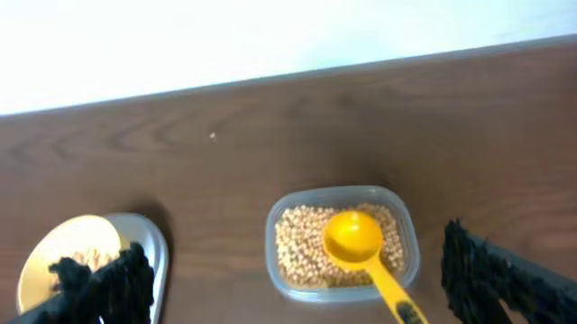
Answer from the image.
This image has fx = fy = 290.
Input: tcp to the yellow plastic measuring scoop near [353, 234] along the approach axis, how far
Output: approx. 20.1 cm
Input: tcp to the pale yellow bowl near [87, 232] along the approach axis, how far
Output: approx. 22.7 cm
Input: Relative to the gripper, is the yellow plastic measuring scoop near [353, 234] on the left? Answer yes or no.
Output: no
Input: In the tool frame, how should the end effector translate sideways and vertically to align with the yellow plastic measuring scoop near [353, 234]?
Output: right 7.7 cm, down 14.7 cm
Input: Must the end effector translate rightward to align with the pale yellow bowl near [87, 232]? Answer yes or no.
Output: no
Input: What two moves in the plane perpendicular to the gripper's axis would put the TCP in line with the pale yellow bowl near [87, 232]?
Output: left 25.7 cm, down 16.8 cm
